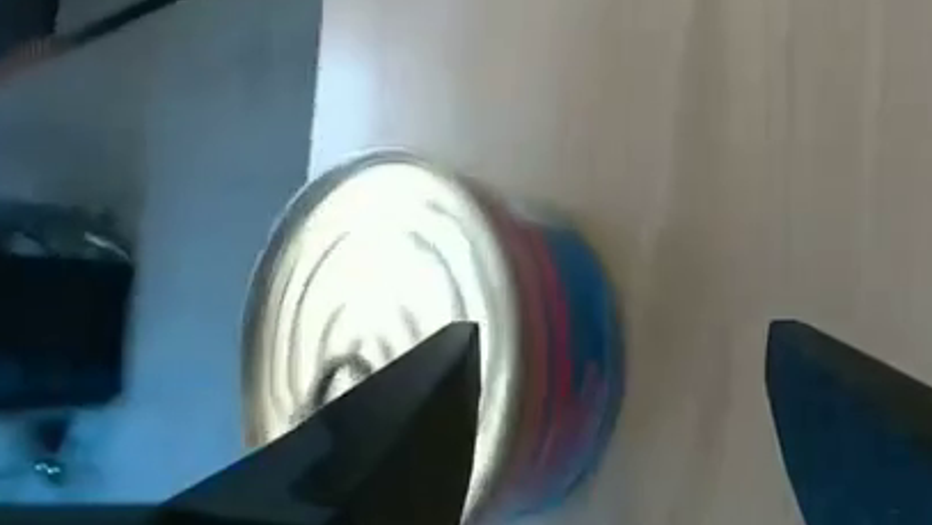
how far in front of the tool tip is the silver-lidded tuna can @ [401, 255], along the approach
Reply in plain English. For the fingertips to be even with the silver-lidded tuna can @ [401, 255], the arm must advance 1.6 in.
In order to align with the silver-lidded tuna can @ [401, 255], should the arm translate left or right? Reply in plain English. In this image, the silver-lidded tuna can @ [401, 255] sits on the gripper's left.
